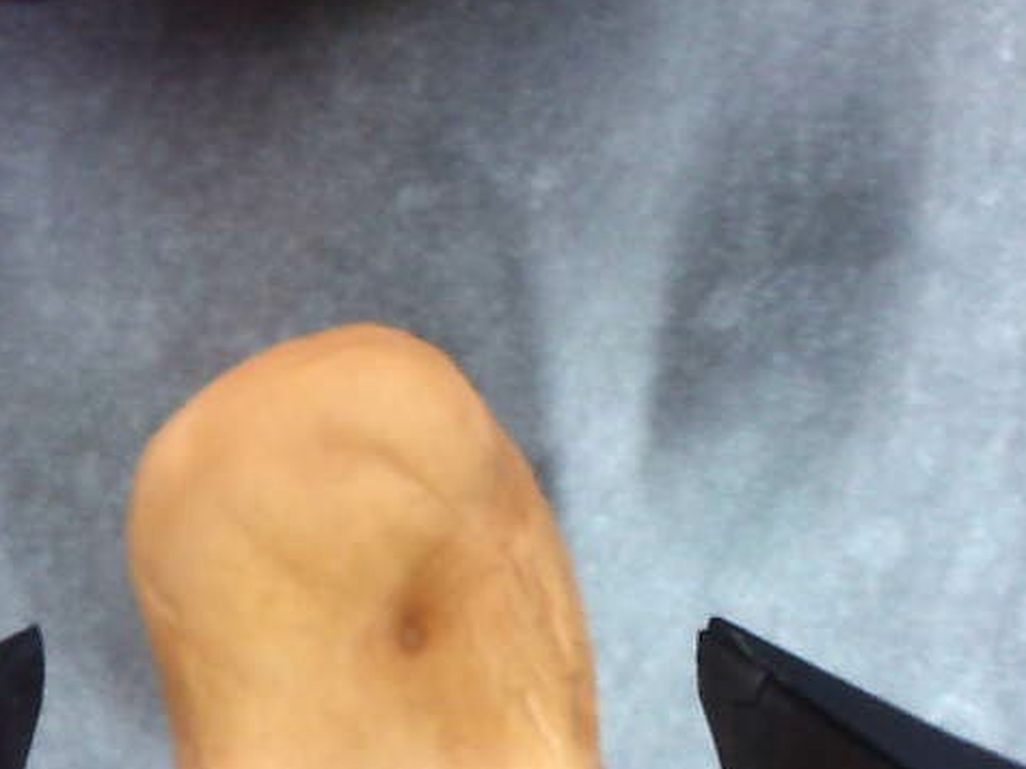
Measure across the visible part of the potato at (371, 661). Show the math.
True span ≈ 5.5 cm
Edges: (166, 710), (582, 611)
Span in the image = sqrt((582 - 166)^2 + (710 - 611)^2) = 428 px
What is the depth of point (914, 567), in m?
0.182
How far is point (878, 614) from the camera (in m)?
0.182
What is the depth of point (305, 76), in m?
0.152
